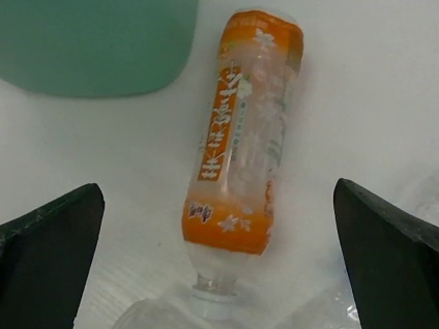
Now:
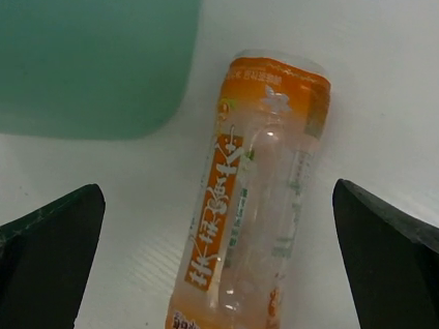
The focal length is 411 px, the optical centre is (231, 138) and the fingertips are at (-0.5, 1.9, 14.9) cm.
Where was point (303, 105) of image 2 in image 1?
[284, 43]
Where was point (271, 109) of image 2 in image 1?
[261, 45]
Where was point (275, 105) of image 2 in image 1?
[264, 42]
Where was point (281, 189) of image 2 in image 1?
[271, 104]
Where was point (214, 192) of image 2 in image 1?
[219, 111]
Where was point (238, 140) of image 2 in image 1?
[237, 69]
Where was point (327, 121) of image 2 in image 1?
[302, 64]
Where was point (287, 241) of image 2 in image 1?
[277, 146]
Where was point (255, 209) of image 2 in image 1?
[252, 117]
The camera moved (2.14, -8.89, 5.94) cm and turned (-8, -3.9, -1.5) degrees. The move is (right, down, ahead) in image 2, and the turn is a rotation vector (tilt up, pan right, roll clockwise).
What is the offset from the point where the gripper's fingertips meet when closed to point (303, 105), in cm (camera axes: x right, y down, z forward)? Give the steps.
In image 1: (284, 43)
Lens distortion: small
With the camera's turn undone = (284, 43) rotated by (8, 3.9, 1.5) degrees = (319, -20)
Parallax in y = -20 - 105 = -125 px
Pixels from centre = -20 - 138 = -158 px
Depth = (focal length * move down - pixels from centre * move ahead) / parallax = (411 * (-8.89) - (-158) * 5.94) / (-125) = (-3653.79 - (-938.52)) / (-125) = -2715.27 / (-125) = 21.7 cm
Right of the camera = (x - centre x) * depth / focal length = (303 - 231) * 21.7 / 411 = 3.8 cm
Down from the camera = (y - centre y) * depth / focal length = (105 - 138) * 21.7 / 411 = -1.7 cm
Offset = (right, down, depth) - fingertips = (3.8, -1.7, 21.7) - (-0.5, 1.9, 14.9) = (4.3, -3.6, 6.8) cm
If I closed now, would that point be between the fingertips? no
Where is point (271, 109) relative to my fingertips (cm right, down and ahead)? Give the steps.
In image 1: (261, 45)
Lens distortion: small
With the camera's turn undone = (261, 45) rotated by (8, 3.9, 1.5) degrees = (295, -17)
Parallax in y = -17 - 109 = -126 px
Pixels from centre = -17 - 138 = -155 px
Depth = (focal length * move down - pixels from centre * move ahead) / parallax = (411 * (-8.89) - (-155) * 5.94) / (-126) = (-3653.79 - (-920.7)) / (-126) = -2733.09 / (-126) = 21.7 cm
Right of the camera = (x - centre x) * depth / focal length = (271 - 231) * 21.7 / 411 = 2.1 cm
Down from the camera = (y - centre y) * depth / focal length = (109 - 138) * 21.7 / 411 = -1.5 cm
Offset = (right, down, depth) - fingertips = (2.1, -1.5, 21.7) - (-0.5, 1.9, 14.9) = (2.6, -3.4, 6.8) cm
If I closed now, would that point be between the fingertips? no
